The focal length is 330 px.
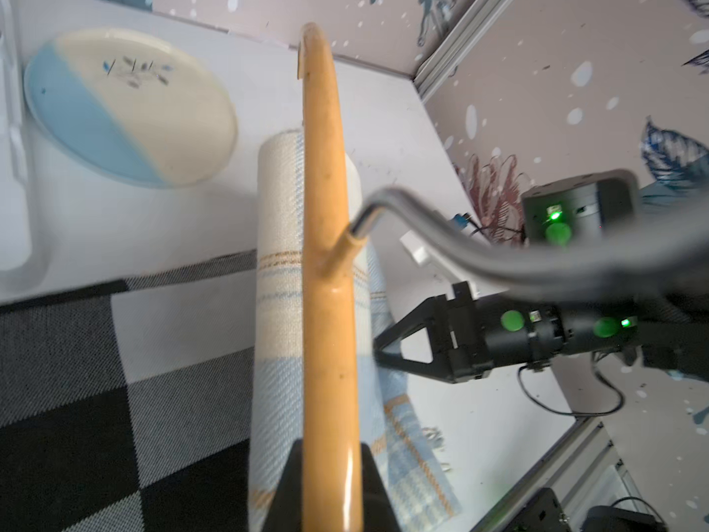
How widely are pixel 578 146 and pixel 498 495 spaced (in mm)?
535

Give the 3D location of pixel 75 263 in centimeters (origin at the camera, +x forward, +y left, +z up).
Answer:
(27.9, 24.7, 0.2)

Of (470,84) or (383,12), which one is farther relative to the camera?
(470,84)

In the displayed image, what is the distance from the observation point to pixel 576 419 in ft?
2.035

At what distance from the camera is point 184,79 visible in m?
0.410

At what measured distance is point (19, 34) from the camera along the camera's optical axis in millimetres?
324

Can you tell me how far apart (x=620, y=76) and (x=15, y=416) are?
820 mm

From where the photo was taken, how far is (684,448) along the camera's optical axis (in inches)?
21.58

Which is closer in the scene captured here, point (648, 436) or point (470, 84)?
point (648, 436)

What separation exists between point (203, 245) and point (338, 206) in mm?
319

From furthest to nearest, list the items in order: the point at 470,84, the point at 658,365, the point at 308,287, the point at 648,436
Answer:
1. the point at 470,84
2. the point at 648,436
3. the point at 658,365
4. the point at 308,287

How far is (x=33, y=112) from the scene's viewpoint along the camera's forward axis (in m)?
0.294

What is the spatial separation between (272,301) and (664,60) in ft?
2.165

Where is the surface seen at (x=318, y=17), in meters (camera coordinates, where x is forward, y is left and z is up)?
(0.605, 0.067, 0.424)

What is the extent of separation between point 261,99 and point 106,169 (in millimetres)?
246

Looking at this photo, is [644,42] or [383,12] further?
[383,12]

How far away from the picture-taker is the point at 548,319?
0.256 meters

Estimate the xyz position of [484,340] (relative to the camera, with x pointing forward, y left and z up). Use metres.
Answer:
(0.258, -0.097, -0.052)

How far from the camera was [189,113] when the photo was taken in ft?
1.294

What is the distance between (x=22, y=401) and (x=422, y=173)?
1.990ft

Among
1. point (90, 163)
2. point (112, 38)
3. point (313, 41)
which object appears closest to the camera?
point (313, 41)

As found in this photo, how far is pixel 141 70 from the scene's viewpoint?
38.1 centimetres

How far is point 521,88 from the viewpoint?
0.660 metres
